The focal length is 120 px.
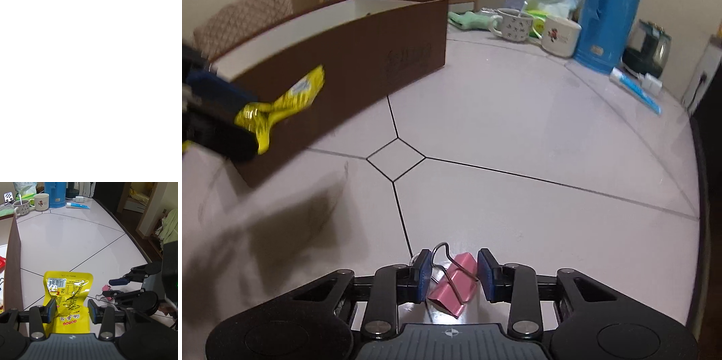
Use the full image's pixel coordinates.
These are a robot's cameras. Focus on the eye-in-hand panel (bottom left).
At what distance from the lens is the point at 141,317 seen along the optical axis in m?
0.09

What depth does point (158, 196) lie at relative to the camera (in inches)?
56.08

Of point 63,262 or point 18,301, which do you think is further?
point 63,262

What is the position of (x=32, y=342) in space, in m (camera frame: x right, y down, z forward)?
(-0.029, 0.038, 0.049)

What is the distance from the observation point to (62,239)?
41.2 cm

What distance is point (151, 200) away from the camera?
1.59 metres

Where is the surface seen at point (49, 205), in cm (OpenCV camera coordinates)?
(-20.4, -36.4, 55.6)

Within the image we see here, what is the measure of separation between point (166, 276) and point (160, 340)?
98mm

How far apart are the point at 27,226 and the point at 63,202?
0.29 meters

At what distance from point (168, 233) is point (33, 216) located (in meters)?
1.90

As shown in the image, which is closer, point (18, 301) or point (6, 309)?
point (6, 309)

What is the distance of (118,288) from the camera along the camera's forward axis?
335 millimetres

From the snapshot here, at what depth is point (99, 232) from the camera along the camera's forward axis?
1.619ft

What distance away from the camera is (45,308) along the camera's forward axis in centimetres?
10.3

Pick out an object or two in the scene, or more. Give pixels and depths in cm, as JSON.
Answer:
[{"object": "blue thermos", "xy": [55, 189], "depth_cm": 48.7}, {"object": "yellow snack packet", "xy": [68, 286], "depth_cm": 16.2}, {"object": "toothpaste tube", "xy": [78, 205], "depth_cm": 59.7}]

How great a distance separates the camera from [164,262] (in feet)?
0.44

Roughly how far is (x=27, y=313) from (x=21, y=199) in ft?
2.19

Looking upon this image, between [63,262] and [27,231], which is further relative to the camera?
[27,231]
